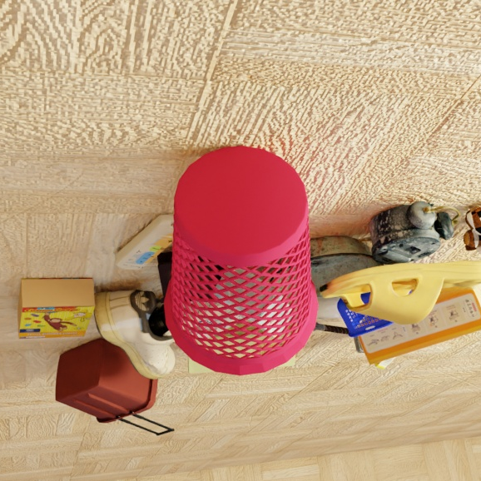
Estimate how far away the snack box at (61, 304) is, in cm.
103.4
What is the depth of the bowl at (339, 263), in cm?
104.5
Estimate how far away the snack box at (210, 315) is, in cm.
119.0
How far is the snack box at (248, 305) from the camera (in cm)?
104.6
